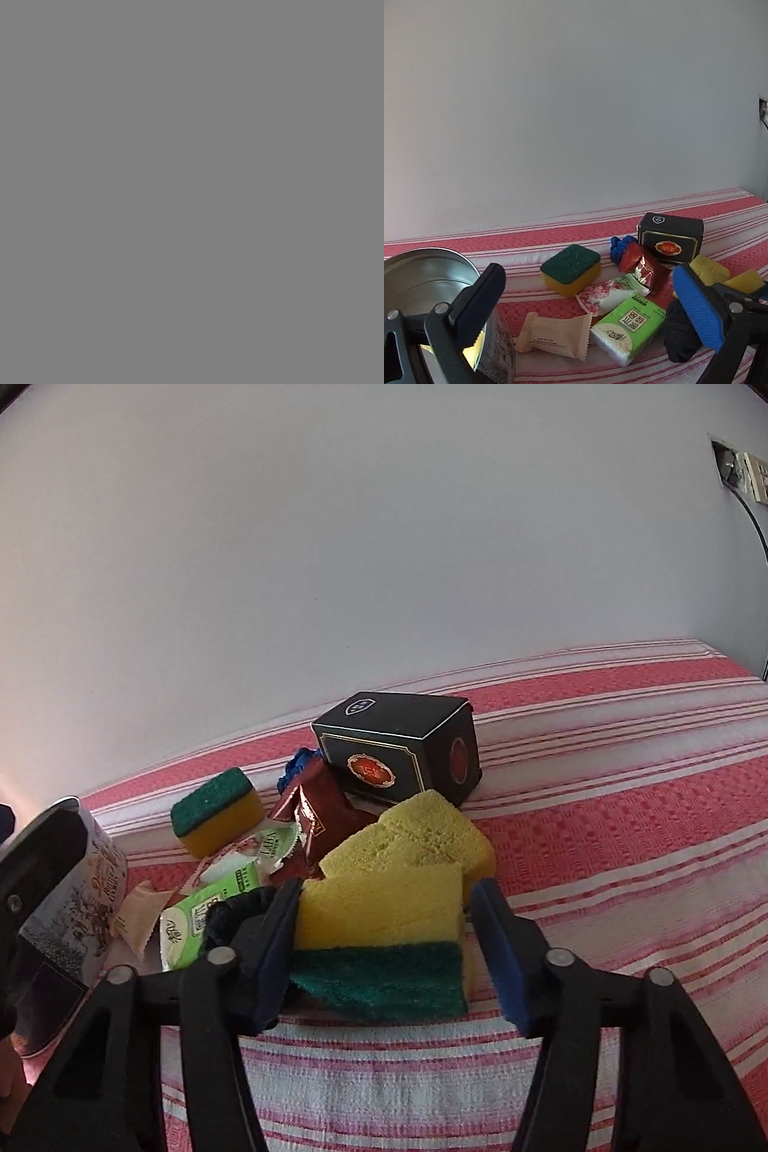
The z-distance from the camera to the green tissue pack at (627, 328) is 6 inches.
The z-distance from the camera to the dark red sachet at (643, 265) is 9 inches.
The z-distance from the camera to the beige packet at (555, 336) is 6 inches.
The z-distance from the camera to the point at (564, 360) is 6 inches.
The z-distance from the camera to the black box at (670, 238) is 9 inches.
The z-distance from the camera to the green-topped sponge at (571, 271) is 9 inches.
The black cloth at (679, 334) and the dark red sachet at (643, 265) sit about 4 inches from each other.
